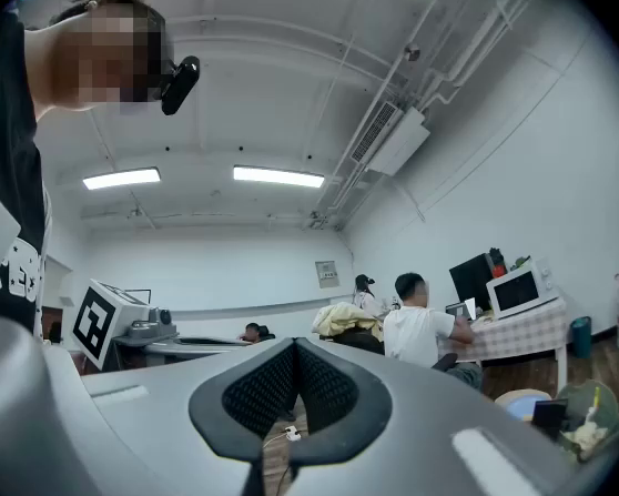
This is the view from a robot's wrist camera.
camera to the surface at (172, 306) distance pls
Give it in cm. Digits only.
218.6

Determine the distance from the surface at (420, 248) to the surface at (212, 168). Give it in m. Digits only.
3.401

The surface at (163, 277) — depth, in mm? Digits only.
2311

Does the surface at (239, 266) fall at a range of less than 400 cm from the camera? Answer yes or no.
Yes

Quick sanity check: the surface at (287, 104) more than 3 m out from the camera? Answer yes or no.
No

